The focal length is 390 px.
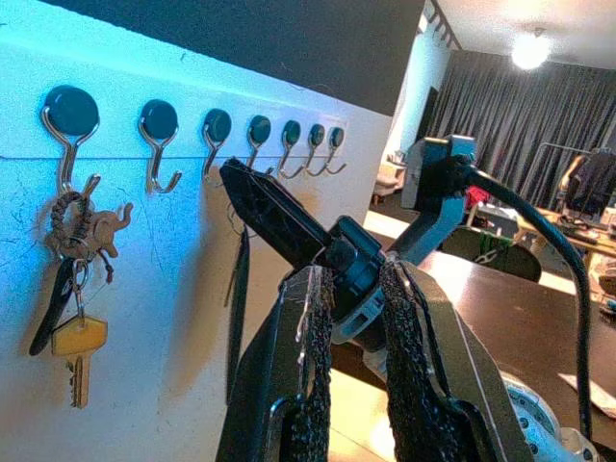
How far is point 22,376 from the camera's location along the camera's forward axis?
0.169 meters

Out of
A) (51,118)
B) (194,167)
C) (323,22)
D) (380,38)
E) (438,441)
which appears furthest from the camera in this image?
(380,38)

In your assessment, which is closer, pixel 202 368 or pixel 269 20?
pixel 269 20

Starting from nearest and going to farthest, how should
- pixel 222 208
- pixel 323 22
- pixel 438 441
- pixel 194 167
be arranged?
pixel 438 441
pixel 194 167
pixel 222 208
pixel 323 22

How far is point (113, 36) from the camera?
15.2cm

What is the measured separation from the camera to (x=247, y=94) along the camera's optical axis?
23.4cm

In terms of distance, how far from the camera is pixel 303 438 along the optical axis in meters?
0.063

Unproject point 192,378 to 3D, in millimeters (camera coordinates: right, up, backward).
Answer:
(-84, -109, -280)

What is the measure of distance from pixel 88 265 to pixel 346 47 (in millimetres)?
262

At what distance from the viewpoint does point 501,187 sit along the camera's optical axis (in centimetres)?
19.5

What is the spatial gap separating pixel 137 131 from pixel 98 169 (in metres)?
0.024

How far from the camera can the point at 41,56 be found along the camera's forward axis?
0.434 feet

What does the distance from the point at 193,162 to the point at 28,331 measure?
0.109 meters

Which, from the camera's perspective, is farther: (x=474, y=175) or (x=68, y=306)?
(x=474, y=175)

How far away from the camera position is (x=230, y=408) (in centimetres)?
6.9

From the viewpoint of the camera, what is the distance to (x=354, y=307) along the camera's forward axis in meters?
0.200

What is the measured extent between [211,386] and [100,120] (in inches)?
8.80

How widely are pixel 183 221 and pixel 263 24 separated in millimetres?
125

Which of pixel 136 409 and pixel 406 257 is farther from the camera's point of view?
pixel 136 409

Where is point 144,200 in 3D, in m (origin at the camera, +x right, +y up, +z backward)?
(-0.081, 0.013, -0.191)

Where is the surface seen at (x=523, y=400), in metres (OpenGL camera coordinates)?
(0.114, -0.092, -0.204)

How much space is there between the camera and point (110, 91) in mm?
157
